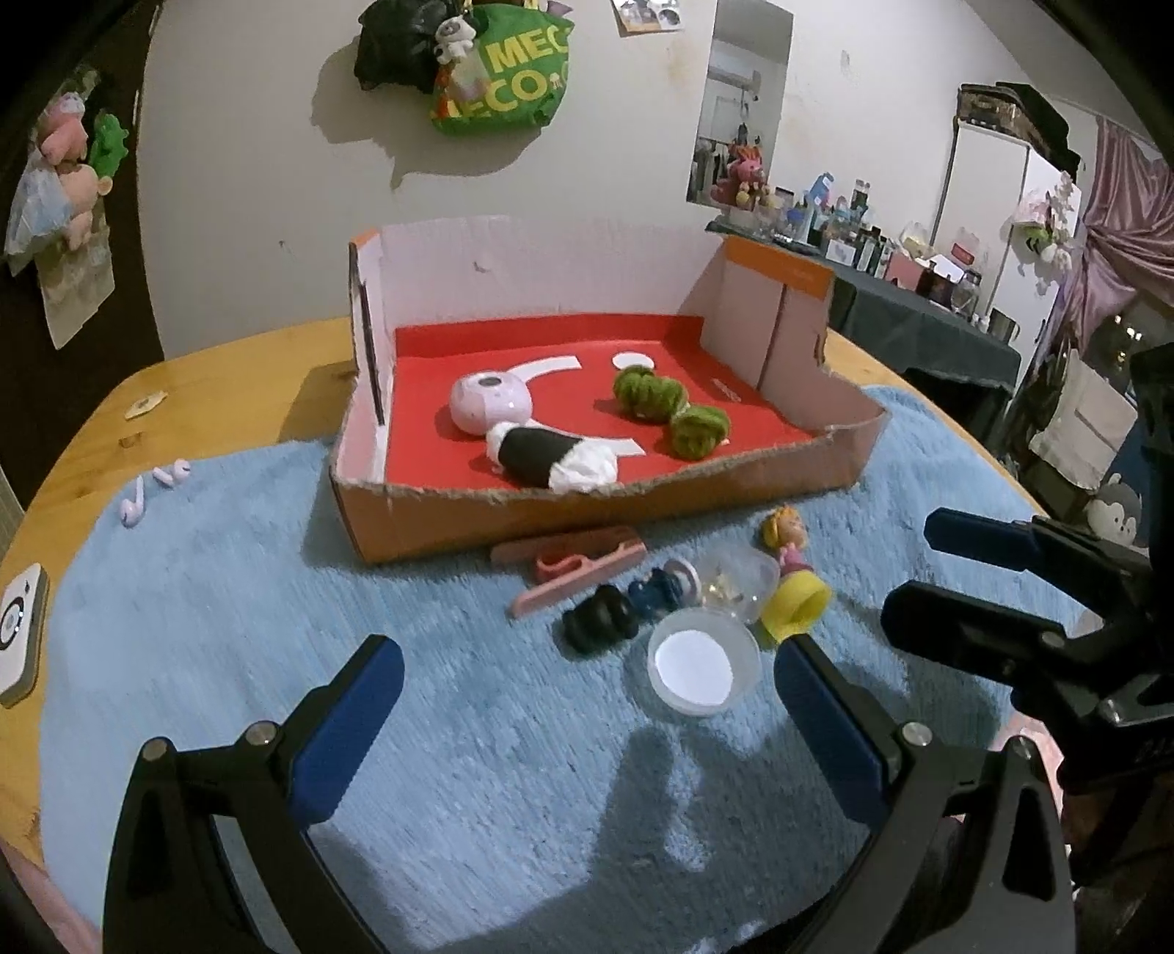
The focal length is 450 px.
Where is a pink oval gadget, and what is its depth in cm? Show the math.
Position in the image: (483, 398)
Endpoints: (450, 413), (527, 389)
Span in pixels = √((527 − 450)² + (413 − 389)²) = 81 px
Real span ≈ 4.5 cm
Distance from the camera = focal length × real span ÷ span in pixels = 450 × 4.5 ÷ 81 = 25.0 cm
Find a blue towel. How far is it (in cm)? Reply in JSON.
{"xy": [527, 803], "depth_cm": 11.6}
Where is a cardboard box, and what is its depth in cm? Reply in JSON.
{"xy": [760, 299], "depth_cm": 29.9}
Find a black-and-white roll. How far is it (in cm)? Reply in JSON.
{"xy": [544, 459], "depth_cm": 19.5}
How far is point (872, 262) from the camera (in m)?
1.114
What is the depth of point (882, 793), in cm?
5.3
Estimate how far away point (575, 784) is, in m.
0.122
